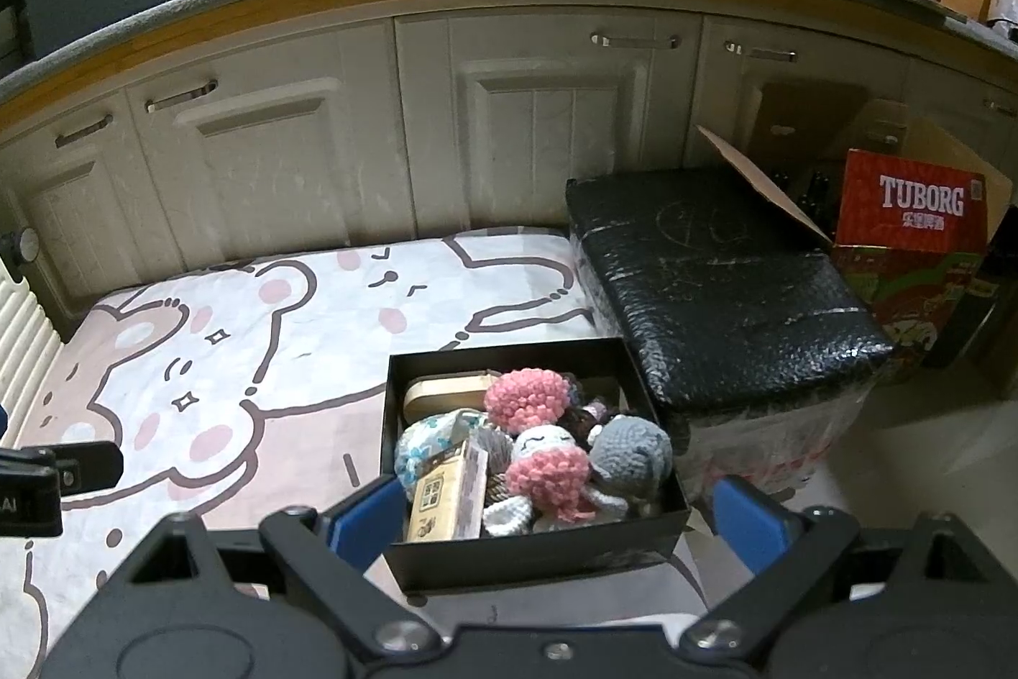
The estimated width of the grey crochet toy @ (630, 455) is 5.4 centimeters.
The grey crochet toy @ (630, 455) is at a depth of 33.3 centimeters.
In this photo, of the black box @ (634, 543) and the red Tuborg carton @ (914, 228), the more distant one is the red Tuborg carton.
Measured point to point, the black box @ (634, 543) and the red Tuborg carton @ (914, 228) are 49.1 centimeters apart.
